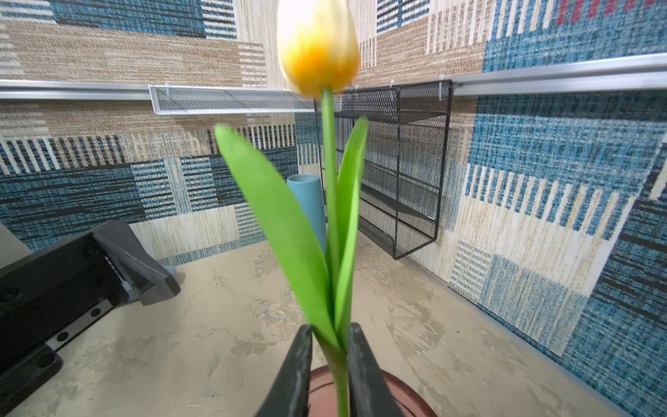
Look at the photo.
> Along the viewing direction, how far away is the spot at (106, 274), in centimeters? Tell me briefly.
Looking through the camera, the spot at (106, 274) is about 19.2 cm away.
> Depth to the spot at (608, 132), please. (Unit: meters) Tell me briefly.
From the lens, the spot at (608, 132) is about 0.293 m away.
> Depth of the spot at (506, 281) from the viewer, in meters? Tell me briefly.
The camera is separated from the spot at (506, 281) by 0.431 m.
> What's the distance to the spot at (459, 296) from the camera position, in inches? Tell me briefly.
The spot at (459, 296) is at a depth of 20.1 in.
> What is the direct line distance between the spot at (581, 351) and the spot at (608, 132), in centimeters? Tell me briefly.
The distance of the spot at (581, 351) from the spot at (608, 132) is about 29.8 cm.
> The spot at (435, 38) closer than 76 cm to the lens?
Yes
